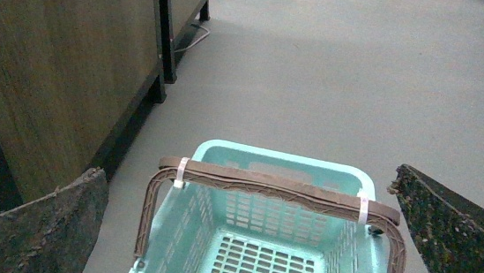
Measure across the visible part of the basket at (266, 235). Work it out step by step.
True span: about 25.9 cm
Edge pixels: (140, 225), (396, 225)
Span in the image = 396 - 140 = 256 px
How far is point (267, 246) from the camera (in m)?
0.63
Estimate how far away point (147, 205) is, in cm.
38.4
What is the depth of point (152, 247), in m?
0.41
